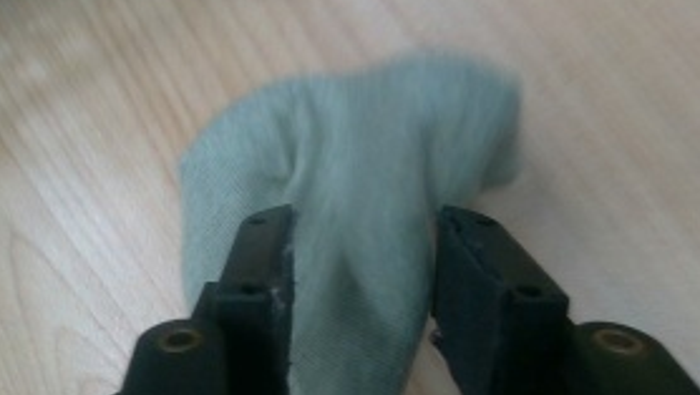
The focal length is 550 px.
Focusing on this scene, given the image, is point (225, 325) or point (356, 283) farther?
point (356, 283)

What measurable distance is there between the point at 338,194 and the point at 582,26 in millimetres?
93

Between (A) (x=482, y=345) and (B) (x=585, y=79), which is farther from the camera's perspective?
(B) (x=585, y=79)

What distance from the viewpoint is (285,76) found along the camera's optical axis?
160 mm

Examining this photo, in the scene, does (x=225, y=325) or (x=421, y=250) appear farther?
(x=421, y=250)

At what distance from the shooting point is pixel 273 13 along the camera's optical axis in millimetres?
165

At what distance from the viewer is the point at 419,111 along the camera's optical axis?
0.139 m

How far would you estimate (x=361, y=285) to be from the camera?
0.381ft

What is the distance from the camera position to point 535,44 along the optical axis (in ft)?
0.538

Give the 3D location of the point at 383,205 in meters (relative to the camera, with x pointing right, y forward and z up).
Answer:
(0.007, 0.122, -0.002)

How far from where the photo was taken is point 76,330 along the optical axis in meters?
0.142

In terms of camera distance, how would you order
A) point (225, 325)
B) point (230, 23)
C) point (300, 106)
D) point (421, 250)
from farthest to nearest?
point (230, 23) > point (300, 106) > point (421, 250) > point (225, 325)

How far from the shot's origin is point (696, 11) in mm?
167

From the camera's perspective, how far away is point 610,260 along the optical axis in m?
0.150

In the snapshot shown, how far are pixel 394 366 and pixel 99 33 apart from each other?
0.129 metres

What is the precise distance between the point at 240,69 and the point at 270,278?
0.098 metres

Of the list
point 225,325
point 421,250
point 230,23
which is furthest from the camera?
point 230,23

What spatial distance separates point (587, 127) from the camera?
0.158 meters

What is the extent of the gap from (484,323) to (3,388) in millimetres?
131

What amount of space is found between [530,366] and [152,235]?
10.9 centimetres

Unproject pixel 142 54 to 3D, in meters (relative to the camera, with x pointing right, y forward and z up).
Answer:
(-0.062, 0.161, 0.043)

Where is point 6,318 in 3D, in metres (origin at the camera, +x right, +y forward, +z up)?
(-0.095, 0.142, -0.033)

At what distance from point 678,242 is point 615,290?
0.071ft
